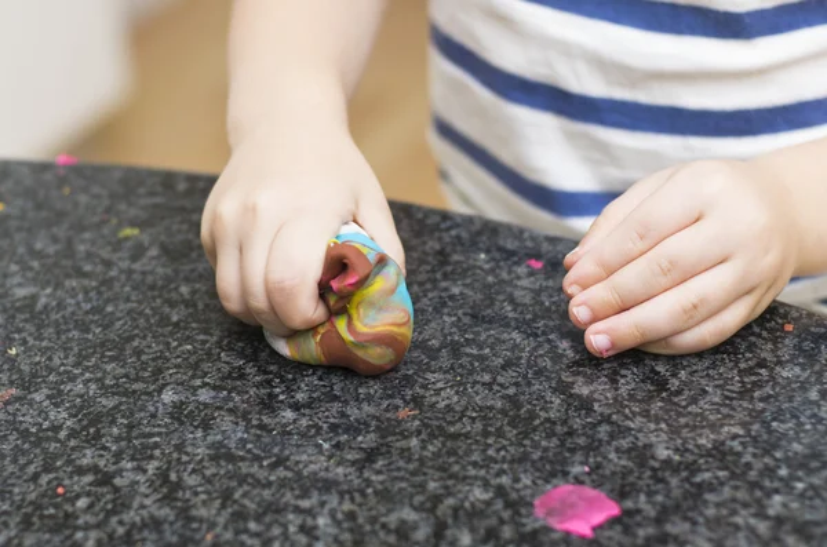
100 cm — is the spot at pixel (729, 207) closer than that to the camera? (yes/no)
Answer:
yes
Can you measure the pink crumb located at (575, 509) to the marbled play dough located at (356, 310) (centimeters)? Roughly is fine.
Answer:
13
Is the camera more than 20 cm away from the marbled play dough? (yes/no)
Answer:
yes
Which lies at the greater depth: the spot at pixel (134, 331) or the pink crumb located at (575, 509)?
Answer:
spot at pixel (134, 331)
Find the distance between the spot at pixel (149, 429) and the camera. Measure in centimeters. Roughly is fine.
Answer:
53
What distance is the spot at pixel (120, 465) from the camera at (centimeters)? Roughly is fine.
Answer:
51
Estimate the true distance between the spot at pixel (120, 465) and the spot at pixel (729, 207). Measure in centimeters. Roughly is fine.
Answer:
25
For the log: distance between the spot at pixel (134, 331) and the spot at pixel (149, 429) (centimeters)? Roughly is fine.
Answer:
7
